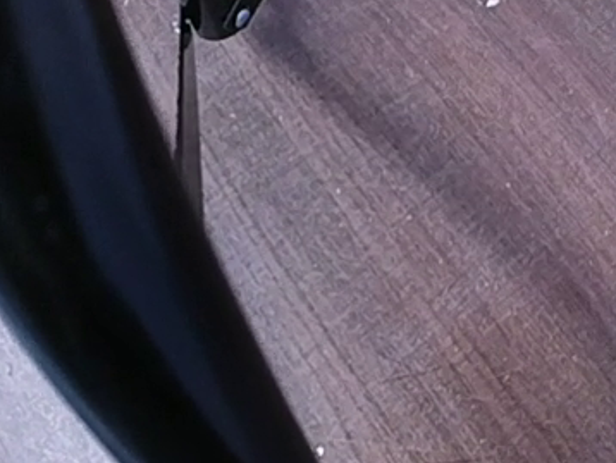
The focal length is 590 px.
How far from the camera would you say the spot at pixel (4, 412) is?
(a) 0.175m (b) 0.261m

a

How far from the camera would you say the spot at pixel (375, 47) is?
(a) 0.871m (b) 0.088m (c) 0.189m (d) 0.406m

c

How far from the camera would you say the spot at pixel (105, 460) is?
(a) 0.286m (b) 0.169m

b

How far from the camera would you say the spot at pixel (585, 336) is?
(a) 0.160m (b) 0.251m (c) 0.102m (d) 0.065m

a

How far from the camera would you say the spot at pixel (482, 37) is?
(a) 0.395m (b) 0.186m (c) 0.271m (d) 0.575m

b

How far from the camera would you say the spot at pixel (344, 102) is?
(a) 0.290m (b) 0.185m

b

